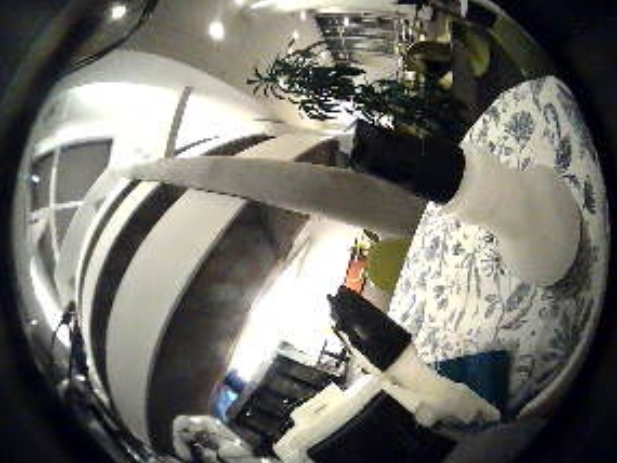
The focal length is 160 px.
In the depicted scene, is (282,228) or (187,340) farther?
(282,228)

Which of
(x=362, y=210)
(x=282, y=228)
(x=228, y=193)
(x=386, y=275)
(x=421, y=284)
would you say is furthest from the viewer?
(x=282, y=228)

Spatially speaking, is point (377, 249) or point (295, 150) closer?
point (377, 249)

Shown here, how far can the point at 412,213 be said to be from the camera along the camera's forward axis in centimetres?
146.8

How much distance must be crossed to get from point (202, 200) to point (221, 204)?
1.428ft

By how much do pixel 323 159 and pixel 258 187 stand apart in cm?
257.3

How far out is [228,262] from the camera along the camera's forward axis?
6.859ft

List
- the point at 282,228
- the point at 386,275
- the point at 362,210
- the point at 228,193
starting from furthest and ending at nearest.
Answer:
the point at 282,228
the point at 228,193
the point at 362,210
the point at 386,275

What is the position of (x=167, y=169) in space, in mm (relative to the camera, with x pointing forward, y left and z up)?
(2545, 2819, 1271)

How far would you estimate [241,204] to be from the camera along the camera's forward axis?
209.9 cm

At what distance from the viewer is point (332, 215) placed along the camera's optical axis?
1.82 m

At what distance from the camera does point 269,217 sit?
2702 millimetres

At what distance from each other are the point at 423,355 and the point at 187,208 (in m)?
2.89

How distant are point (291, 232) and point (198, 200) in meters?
1.91

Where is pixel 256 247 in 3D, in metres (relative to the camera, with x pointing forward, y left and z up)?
(2.622, 0.851, -0.262)

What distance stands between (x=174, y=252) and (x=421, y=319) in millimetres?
2395

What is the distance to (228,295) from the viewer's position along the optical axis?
7.370 feet

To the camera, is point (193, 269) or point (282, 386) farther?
point (282, 386)

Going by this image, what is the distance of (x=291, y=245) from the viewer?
12.215ft

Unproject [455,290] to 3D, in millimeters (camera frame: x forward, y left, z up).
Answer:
(266, -321, -126)

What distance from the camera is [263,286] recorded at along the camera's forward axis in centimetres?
317.6

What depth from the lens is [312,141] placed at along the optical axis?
3.69 meters

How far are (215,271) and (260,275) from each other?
3.858ft
